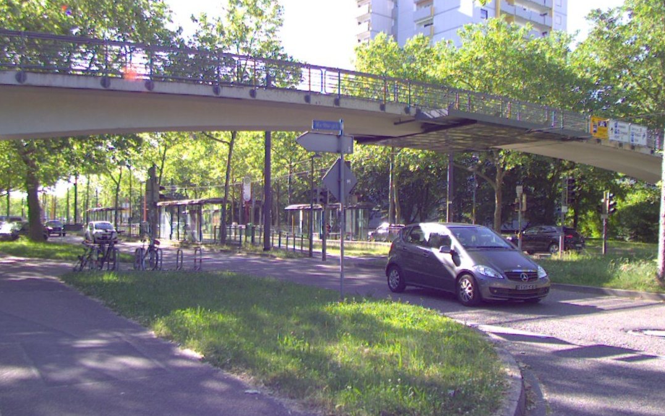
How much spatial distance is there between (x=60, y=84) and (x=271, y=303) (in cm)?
893

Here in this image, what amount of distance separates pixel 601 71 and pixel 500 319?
40.4 m

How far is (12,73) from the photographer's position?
1438cm

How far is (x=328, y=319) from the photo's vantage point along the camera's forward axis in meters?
8.44

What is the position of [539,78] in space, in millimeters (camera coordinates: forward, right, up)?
(42846, 13769, 8317)

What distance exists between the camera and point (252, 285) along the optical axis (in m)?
12.9

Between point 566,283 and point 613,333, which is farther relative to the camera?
point 566,283

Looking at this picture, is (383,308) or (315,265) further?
(315,265)

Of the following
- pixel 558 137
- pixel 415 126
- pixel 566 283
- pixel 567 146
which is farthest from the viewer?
pixel 567 146

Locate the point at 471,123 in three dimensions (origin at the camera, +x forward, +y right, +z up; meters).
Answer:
(23.61, 5.12, 3.03)

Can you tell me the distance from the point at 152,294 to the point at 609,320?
759 centimetres

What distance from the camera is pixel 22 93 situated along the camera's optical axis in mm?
15612

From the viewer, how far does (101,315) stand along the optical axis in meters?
8.99

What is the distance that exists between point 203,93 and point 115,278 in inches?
274

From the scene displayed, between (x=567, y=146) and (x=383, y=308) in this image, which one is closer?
(x=383, y=308)

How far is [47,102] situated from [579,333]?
13.9 meters

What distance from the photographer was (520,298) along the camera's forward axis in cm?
1292

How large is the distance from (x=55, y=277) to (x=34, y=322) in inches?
265

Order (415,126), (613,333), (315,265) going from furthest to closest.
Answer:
(415,126), (315,265), (613,333)

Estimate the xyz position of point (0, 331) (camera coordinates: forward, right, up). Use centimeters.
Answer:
(746, -423, -151)

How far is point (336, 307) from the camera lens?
949 cm

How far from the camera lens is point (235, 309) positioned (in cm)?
924

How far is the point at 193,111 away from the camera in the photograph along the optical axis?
1874 cm
